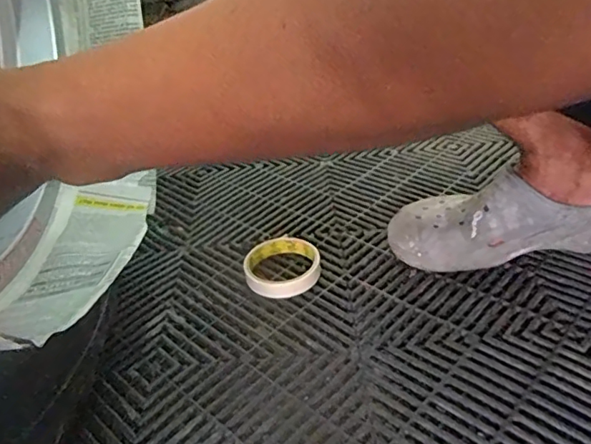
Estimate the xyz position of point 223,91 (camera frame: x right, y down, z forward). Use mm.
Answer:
(-26, -47, 190)

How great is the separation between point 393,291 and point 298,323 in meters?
0.114

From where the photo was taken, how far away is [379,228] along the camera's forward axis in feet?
2.223

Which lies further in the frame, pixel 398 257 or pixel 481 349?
pixel 398 257

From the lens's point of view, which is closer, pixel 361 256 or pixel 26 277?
pixel 26 277

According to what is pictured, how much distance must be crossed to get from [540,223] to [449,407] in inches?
9.07

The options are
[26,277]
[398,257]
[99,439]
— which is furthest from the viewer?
[398,257]

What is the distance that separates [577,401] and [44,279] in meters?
0.440

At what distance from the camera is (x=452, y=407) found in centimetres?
45.1

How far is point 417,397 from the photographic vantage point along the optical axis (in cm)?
46.2

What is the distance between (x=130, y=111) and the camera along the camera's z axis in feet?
0.693

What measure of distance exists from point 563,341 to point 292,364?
0.842ft

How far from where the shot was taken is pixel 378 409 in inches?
18.01

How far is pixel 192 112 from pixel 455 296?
44.1cm

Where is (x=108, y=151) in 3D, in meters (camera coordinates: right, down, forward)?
(-0.082, -0.031, 0.233)

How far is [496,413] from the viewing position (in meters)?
0.441

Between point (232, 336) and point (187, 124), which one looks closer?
point (187, 124)

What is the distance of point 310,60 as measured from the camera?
16.9 cm

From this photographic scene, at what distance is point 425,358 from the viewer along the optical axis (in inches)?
19.67

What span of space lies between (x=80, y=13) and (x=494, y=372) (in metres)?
0.525

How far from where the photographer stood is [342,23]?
0.162m

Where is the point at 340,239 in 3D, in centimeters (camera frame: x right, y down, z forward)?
(5.8, 2.2, 67.3)

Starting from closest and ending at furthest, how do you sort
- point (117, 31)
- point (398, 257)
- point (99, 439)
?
point (99, 439), point (117, 31), point (398, 257)
